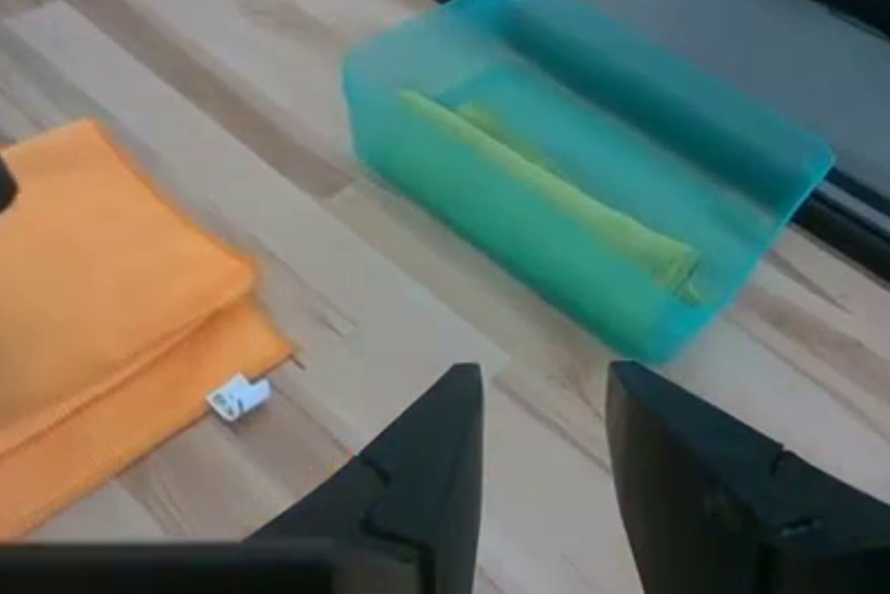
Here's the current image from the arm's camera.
If a marble started at the white tag seen at (x=232, y=399) and rolled straight toward the left edge of the photo, would it cross the photo's centre line?
Options: yes | no
-> no
If you stood in front of the camera facing into its lens, which hand would be on the side of the white tag seen at (x=232, y=399): left or right?
Options: right | left
-> right
